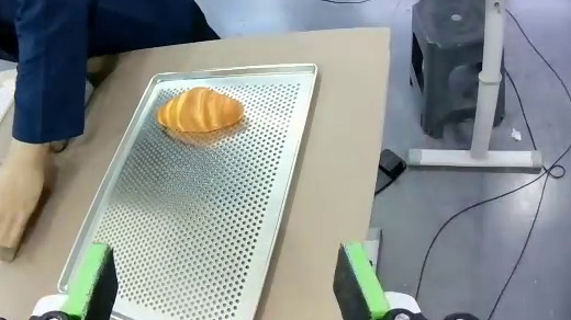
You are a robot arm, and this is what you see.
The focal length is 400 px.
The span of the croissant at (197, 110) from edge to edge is 2.8 in.
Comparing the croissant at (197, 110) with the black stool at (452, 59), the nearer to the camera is the croissant.
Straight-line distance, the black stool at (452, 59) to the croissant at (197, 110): 35.6 in.
